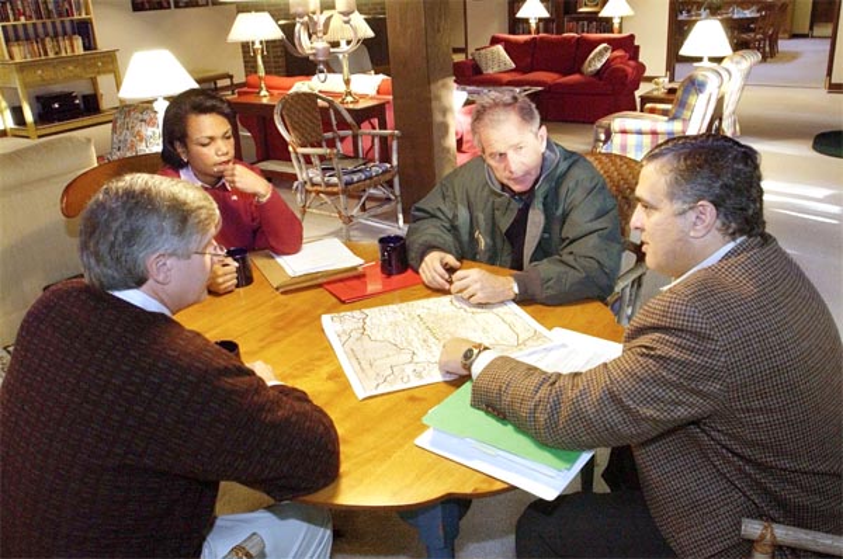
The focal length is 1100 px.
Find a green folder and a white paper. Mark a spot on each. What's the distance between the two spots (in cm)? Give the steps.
Green folder: pixel (493, 431), depth ≈ 200.0 cm
White paper: pixel (503, 464), depth ≈ 195.4 cm
Offset in the image plane ≈ 5.3 cm
Depth offset = 200.0 - 195.4 = 4.6 cm
Distance = √(offset in the image plane² + depth offset²) = √(5.3² + 4.6²) = 7.0 cm
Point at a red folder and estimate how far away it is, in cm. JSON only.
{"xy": [370, 283], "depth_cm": 266.1}
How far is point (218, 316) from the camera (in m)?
2.518
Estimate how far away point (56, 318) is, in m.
1.857
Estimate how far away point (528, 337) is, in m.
2.310
